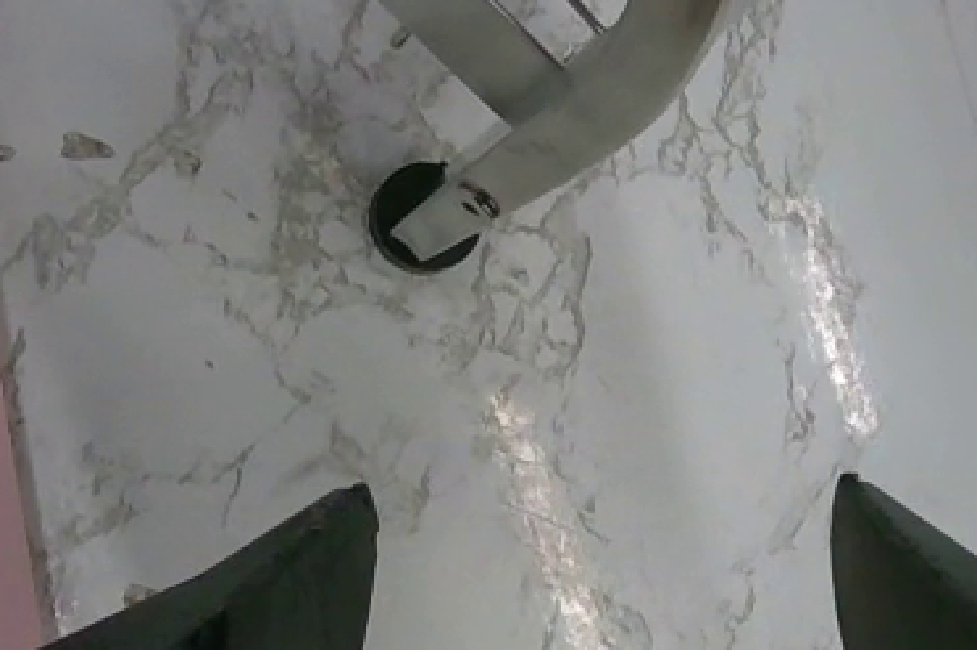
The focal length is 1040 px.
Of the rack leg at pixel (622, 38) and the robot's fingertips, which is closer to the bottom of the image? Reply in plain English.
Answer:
The robot's fingertips are closer to the bottom edge than the rack leg at pixel (622, 38).
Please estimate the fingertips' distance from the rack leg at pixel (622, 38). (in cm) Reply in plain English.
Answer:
Right now, the rack leg at pixel (622, 38) is 7.1cm from the gripper tips.
